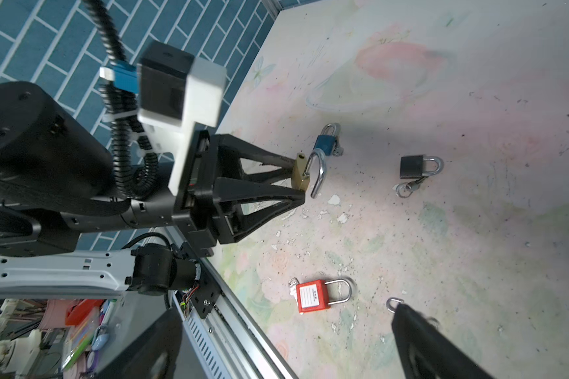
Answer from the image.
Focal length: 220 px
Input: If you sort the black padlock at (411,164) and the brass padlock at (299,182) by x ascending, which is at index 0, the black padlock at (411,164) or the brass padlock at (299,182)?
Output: the brass padlock
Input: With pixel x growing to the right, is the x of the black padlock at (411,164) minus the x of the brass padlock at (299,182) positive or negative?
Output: positive
